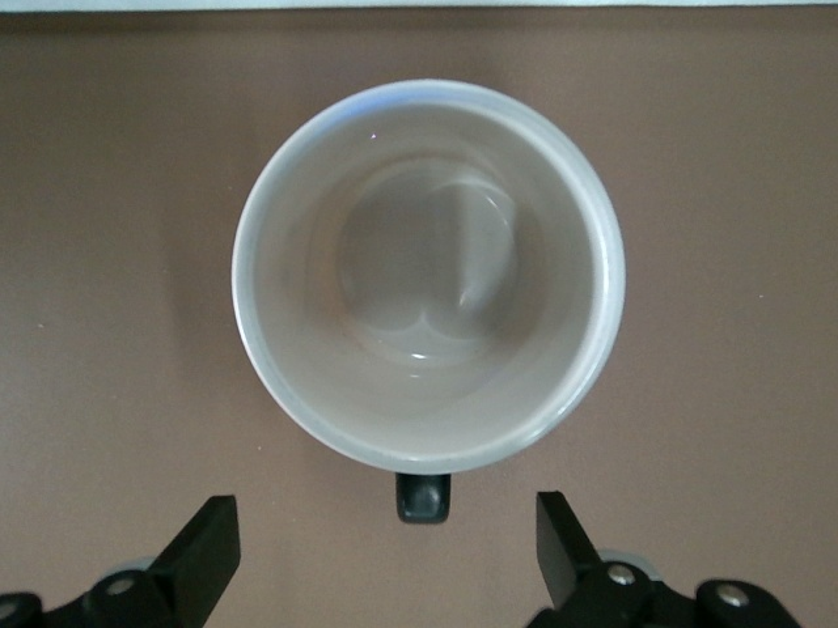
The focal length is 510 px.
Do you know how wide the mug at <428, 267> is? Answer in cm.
about 9.4 cm
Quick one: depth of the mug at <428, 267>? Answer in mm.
about 207 mm
